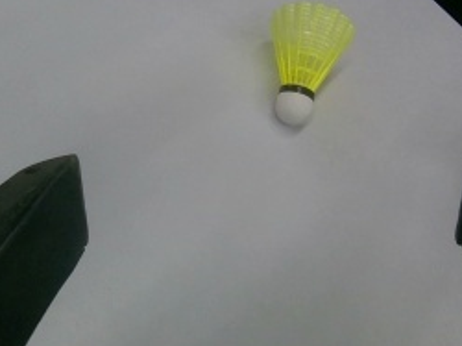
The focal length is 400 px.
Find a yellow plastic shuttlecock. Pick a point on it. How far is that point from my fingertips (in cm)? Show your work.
Where the fingertips would meet: pixel (268, 169), depth ≈ 11.2 cm
Yellow plastic shuttlecock: pixel (313, 30), depth ≈ 27.9 cm
Ahead = object depth - fingertip depth = 27.9 - 11.2 = 16.7 cm
Right of the fingertips ≈ 4.7 cm
Down from the fingertips ≈ -8.7 cm
Straight-line distance = sqrt(ahead^2 + right^2 + down^2) = sqrt(16.7^2 + 4.7^2 + (-8.7)^2) = 19.4 cm
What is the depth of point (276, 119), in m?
0.292
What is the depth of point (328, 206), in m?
0.272
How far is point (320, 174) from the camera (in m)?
0.282
